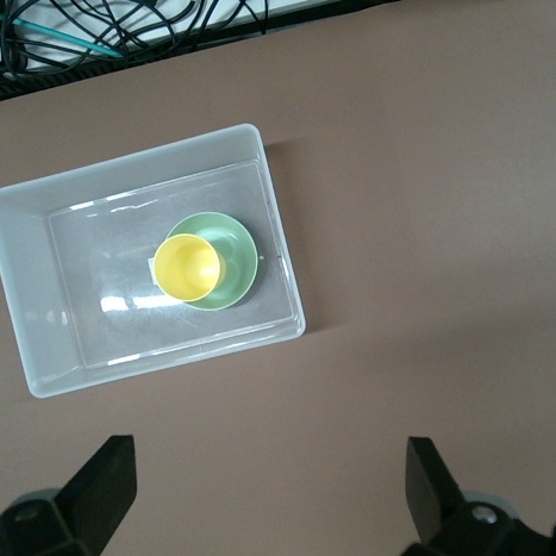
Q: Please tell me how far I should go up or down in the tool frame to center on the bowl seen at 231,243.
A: 8.5cm up
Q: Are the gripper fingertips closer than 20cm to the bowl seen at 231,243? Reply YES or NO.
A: NO
